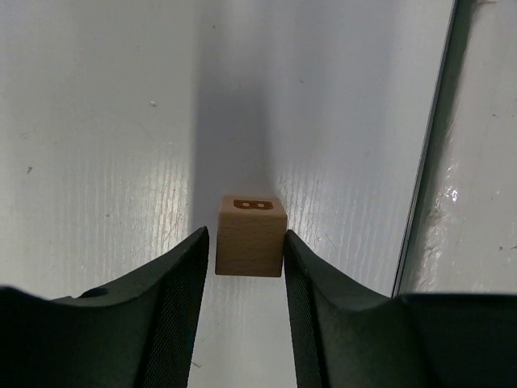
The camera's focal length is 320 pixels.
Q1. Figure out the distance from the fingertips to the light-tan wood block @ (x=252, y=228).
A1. 1.5 centimeters

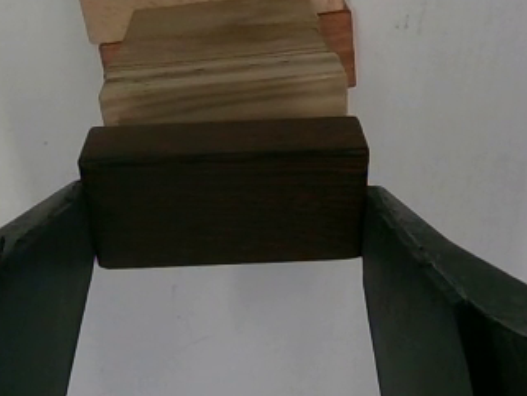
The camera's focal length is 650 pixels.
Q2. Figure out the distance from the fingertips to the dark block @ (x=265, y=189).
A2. 1.5 centimeters

